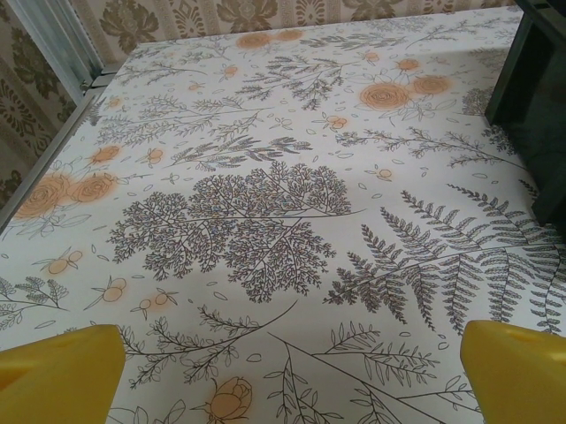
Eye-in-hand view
Q: The dark bin at (527, 103) is on the left or the right of the end effector?
(1) left
(2) right
A: 2
Q: How far past the fingertips, in the pointing direction, is the dark bin at (527, 103)?
(1) 150 mm
(2) 266 mm
A: 1
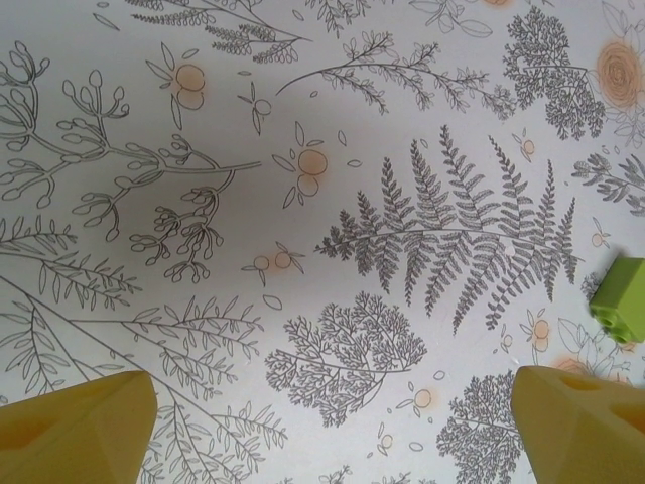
Q: The green brick at (617, 305) is on the left or the right of the end effector?
(1) right
(2) left
A: 1
Q: How far past the fingertips, in the pointing direction, is the green brick at (617, 305)?
(1) 108 mm
(2) 213 mm
(3) 422 mm
(4) 833 mm
A: 1
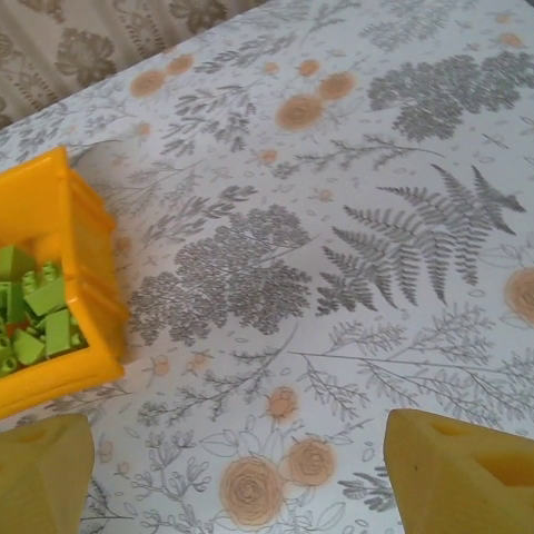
Q: The yellow-orange bin at (38, 208) is on the left or the right of the end effector?
(1) left
(2) right
A: 1
Q: How far past the fingertips, in the pointing direction, is the small light green plastic brick at (13, 261)?
(1) 153 mm
(2) 263 mm
(3) 452 mm
(4) 89 mm
A: 2
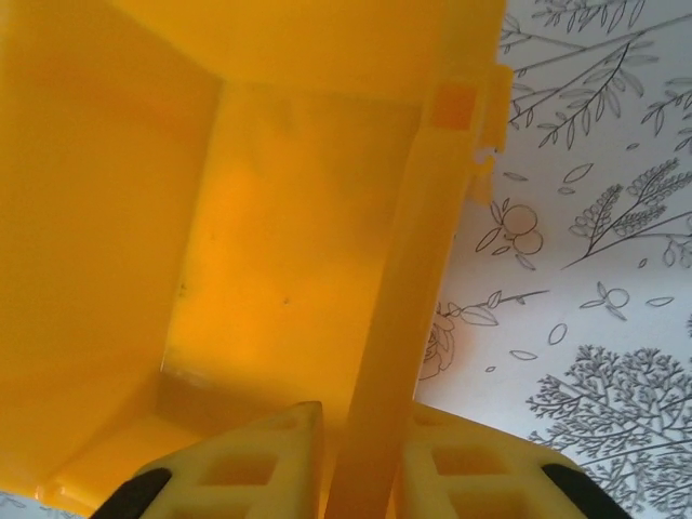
Q: The yellow-orange bin at (239, 177) is on the left or the right of the end effector?
(1) right
(2) left
A: 2
Q: How far past the fingertips, in the pointing direction, is the yellow-orange bin at (239, 177)?
(1) 62 mm
(2) 41 mm
(3) 142 mm
(4) 94 mm
A: 4
